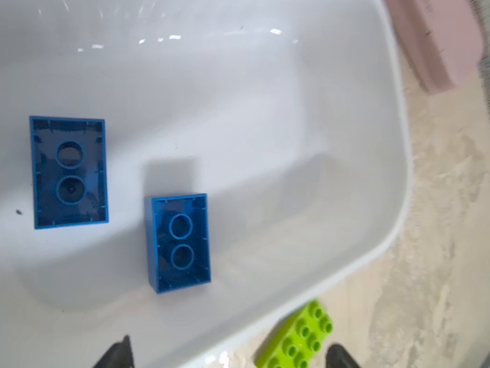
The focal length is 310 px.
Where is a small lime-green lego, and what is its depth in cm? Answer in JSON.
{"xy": [294, 343], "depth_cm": 23.0}
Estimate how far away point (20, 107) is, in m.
0.151
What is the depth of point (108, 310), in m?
0.169
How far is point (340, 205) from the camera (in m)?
0.240
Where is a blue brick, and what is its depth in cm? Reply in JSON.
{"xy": [67, 140], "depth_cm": 15.7}
